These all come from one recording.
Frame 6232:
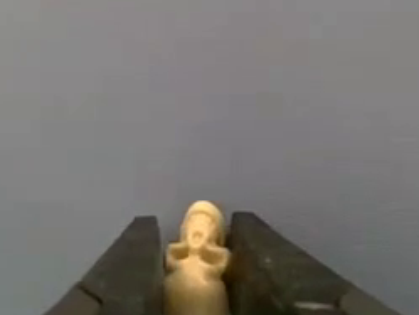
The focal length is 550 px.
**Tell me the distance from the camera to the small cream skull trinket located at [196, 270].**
Looks like 9.3cm.

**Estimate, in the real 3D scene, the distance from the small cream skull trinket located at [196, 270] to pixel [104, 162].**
Approximately 3.4cm.

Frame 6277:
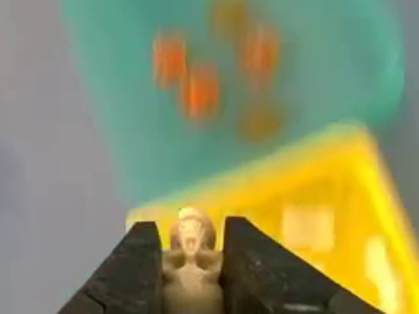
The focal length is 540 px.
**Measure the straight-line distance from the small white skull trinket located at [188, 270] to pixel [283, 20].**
It comes to 21.7cm.

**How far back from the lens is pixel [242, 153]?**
The camera is 28.9cm from pixel [242, 153].

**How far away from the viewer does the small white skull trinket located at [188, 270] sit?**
Around 9.6cm.

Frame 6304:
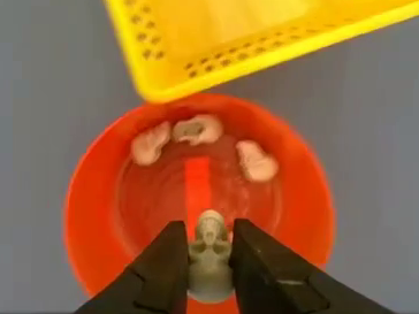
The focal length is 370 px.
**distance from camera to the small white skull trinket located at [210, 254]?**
Estimated at 9.6cm.

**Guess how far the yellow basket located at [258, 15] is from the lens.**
About 18.8cm from the camera.

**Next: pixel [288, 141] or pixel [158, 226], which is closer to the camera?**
Pixel [288, 141] is nearer the lens.

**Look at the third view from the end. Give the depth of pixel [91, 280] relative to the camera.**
About 7.4cm from the camera.

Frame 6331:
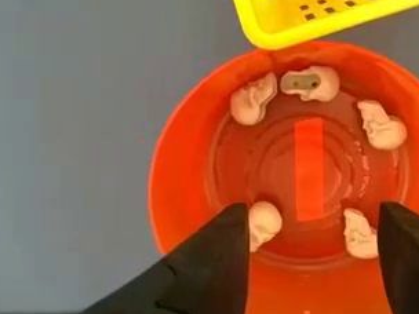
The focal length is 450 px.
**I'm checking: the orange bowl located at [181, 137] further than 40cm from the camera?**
no

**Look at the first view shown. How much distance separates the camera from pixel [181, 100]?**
11.2cm, roughly.

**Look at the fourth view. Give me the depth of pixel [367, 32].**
Pixel [367, 32] sits about 18.1cm away.

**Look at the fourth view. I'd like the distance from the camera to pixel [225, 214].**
I'd estimate 9.3cm.

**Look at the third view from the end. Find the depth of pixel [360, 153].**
It's 20.3cm away.

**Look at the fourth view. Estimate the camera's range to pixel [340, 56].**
15.3cm, roughly.

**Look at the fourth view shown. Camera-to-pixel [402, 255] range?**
Roughly 9.1cm.

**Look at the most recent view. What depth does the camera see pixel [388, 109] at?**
Close to 17.7cm.

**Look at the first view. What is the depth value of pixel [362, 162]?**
Estimated at 10.3cm.

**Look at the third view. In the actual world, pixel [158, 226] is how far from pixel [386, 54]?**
14.6cm or so.

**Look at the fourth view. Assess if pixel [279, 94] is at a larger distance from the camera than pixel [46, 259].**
no

